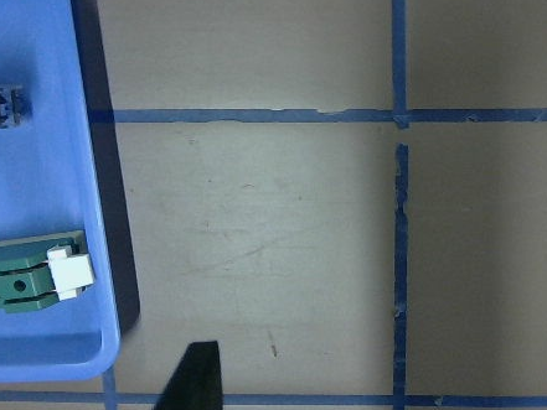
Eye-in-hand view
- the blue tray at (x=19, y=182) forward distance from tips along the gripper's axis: 272 millimetres
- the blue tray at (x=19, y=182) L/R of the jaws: Left
